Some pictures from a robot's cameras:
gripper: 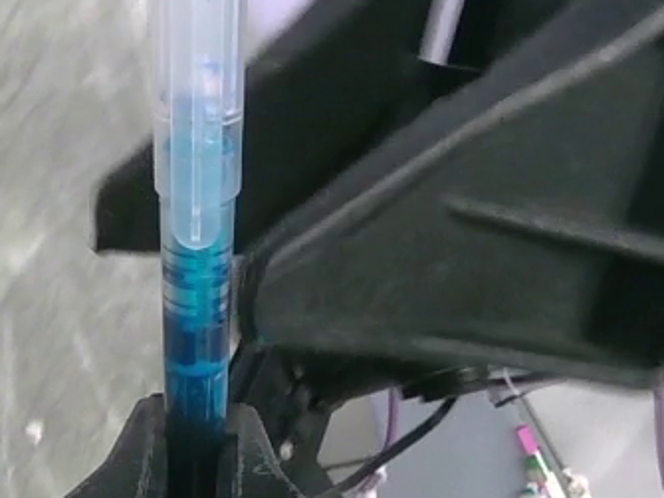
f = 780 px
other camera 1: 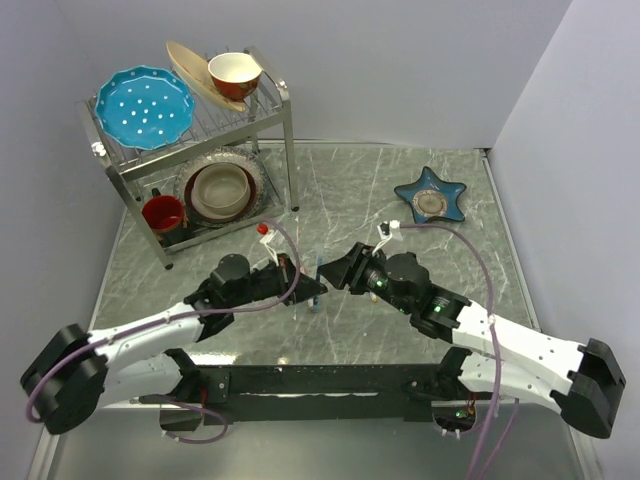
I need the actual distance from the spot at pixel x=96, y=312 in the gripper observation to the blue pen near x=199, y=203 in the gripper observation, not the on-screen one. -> I get 11.9 inches.
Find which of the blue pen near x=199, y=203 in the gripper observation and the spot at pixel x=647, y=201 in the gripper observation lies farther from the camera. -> Farther: the spot at pixel x=647, y=201 in the gripper observation
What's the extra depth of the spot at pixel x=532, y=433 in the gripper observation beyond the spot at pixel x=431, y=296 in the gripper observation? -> The gap is 28.9 inches.
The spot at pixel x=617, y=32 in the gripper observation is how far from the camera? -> Roughly 4.8 inches from the viewpoint.
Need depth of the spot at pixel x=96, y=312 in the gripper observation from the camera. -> The depth is 14.9 inches.
